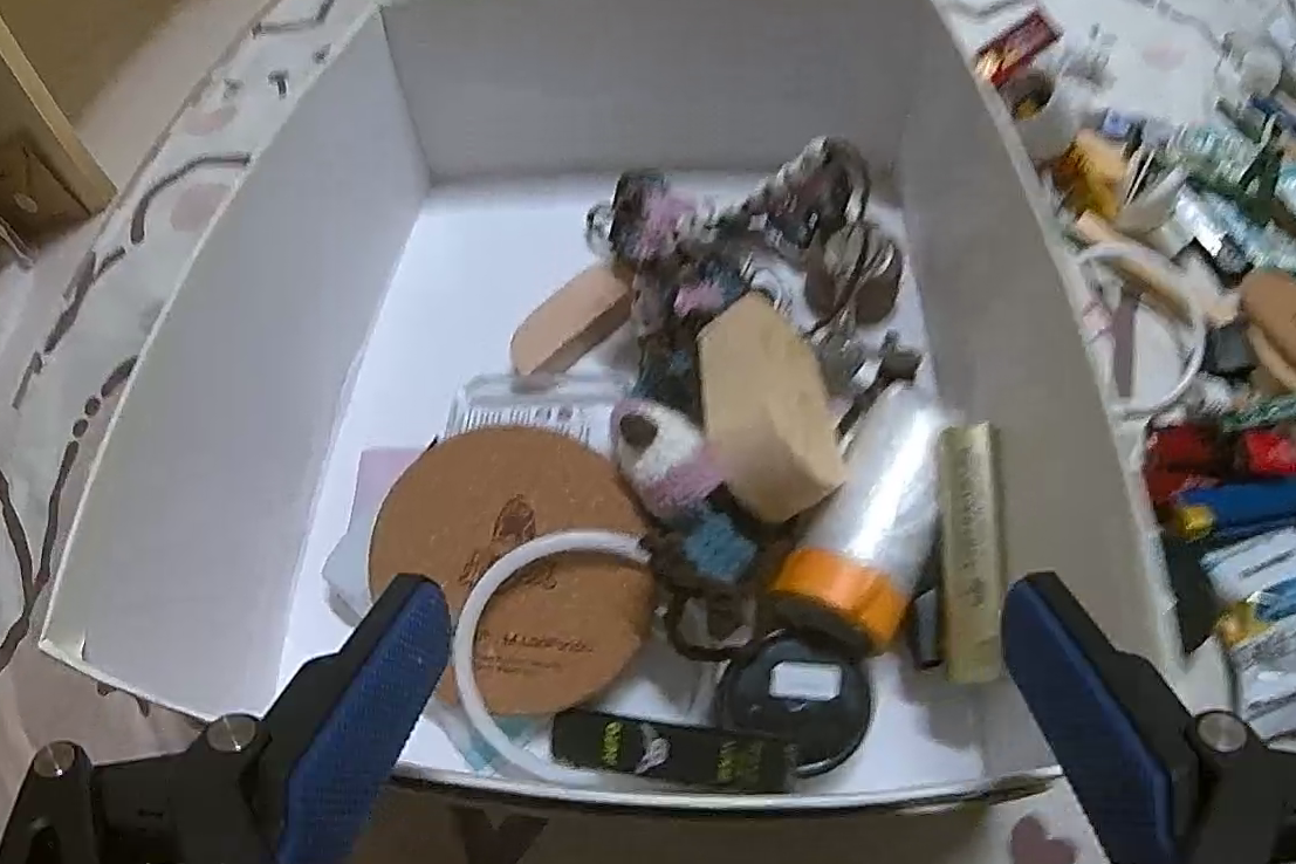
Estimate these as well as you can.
From the camera's view, relative to the plastic roll at (859, 560), the cork coaster at (567, 623) is on the left.
the depth move for the white box at (418, 200) to reach the cork coaster at (567, 623), relative to the camera, is closer
With respect to the white box at (418, 200), the wooden block at (762, 385) is positioned to the right in the frame.
For the white box at (418, 200) versus the plastic roll at (859, 560) in the camera frame, the vertical direction is up.
toward the wooden block at (762, 385), the camera-relative depth direction for the white box at (418, 200): closer
